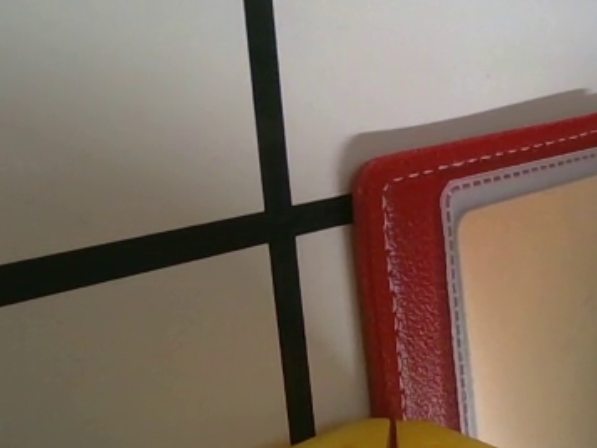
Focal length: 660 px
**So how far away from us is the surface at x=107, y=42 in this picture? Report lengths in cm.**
7.0

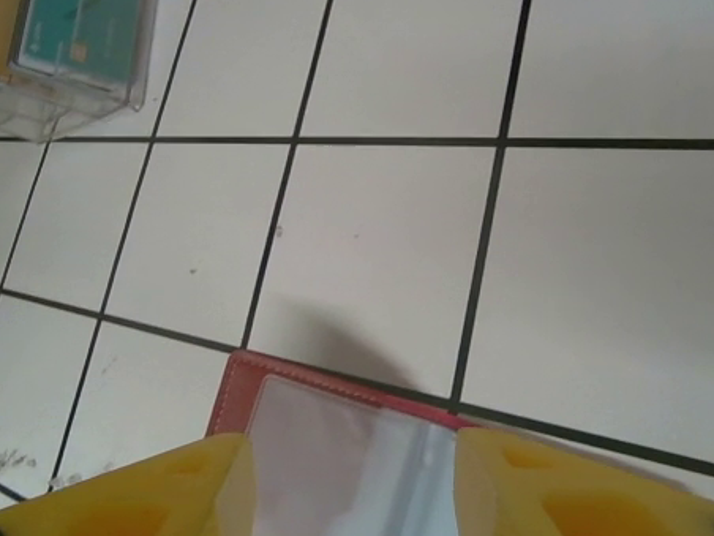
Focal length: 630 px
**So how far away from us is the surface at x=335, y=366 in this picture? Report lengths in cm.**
25.2

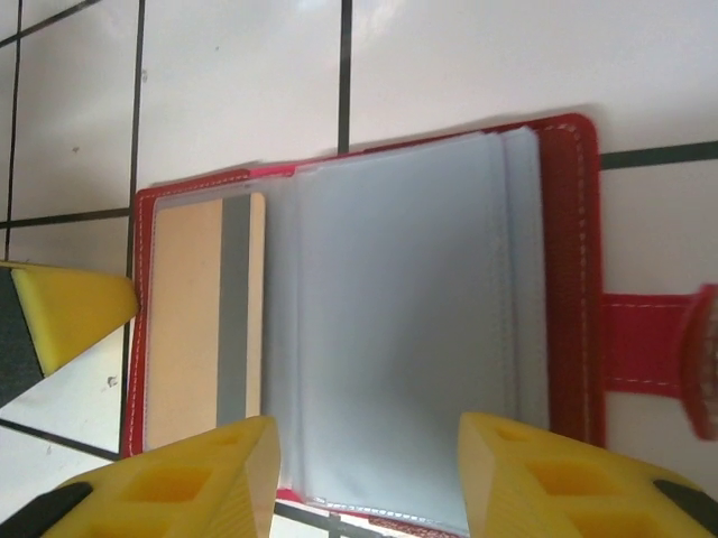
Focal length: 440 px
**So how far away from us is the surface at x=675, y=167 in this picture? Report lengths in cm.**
9.5

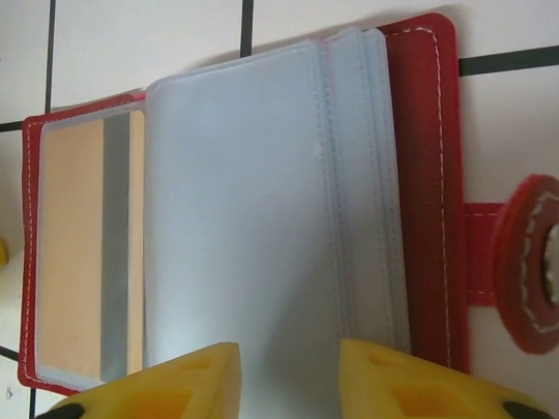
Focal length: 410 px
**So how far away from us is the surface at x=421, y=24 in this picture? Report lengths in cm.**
9.2

